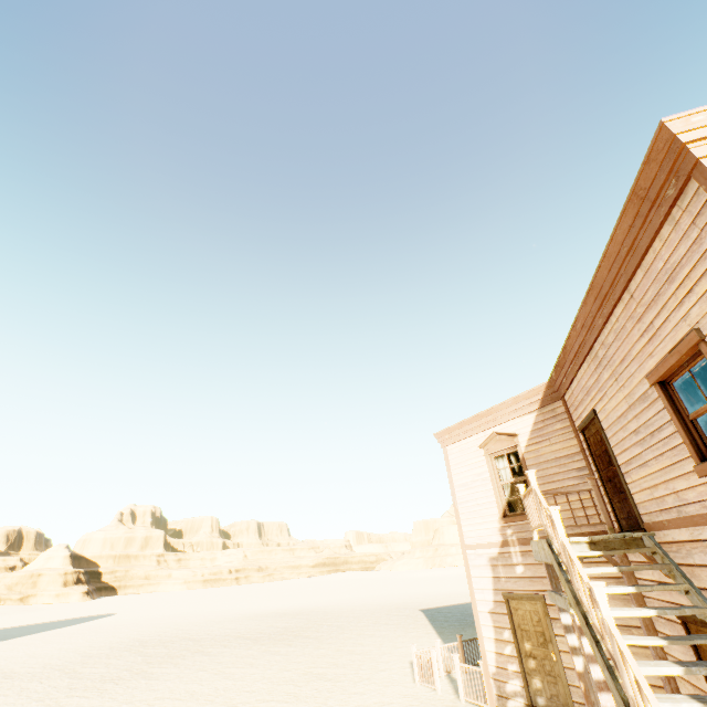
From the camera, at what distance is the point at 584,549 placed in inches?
230

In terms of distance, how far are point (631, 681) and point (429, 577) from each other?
74.0 meters

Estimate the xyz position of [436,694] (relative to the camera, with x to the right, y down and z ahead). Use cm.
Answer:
(242, 990, 1027)

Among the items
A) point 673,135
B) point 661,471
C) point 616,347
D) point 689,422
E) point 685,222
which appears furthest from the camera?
point 616,347

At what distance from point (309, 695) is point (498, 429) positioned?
32.9 feet

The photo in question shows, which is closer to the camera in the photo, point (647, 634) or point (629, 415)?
point (629, 415)

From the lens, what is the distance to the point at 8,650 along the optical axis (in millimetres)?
21734

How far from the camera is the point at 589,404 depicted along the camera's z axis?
717cm

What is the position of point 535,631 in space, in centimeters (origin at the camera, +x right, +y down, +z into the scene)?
(421, 644, 820)

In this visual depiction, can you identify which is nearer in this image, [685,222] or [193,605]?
[685,222]

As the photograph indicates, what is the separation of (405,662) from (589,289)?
15.2 meters

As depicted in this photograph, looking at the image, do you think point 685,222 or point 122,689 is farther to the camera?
point 122,689

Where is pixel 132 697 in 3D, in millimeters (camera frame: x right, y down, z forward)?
(-7357, 11430, 11742)

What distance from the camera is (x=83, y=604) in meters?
55.8

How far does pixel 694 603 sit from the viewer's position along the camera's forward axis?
4660mm

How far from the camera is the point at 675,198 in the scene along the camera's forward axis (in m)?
3.76

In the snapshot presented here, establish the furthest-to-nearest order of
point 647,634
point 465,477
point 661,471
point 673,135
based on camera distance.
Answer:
point 465,477
point 647,634
point 661,471
point 673,135

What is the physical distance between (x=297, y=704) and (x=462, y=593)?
31403 mm

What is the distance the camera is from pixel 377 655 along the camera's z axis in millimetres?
14828

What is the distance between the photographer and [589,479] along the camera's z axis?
760cm

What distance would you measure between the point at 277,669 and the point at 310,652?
2906mm

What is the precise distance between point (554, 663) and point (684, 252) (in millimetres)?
8801

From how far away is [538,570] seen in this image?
8391 millimetres
